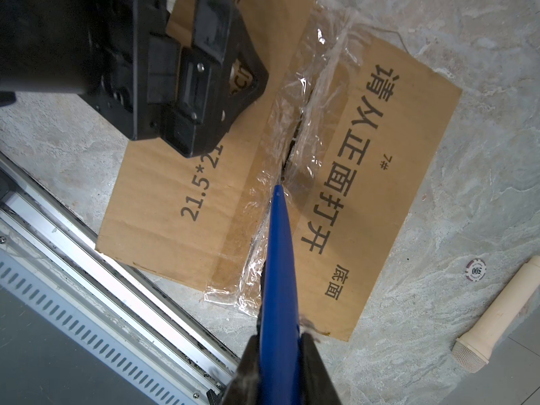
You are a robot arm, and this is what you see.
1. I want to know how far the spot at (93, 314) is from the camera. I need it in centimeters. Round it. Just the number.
34
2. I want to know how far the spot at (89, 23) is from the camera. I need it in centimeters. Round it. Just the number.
10
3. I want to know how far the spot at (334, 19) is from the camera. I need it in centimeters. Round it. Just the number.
16
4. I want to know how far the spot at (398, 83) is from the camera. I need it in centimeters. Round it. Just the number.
17
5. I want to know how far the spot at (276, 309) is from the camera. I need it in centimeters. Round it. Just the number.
8
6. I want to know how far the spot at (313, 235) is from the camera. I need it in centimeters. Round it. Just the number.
18
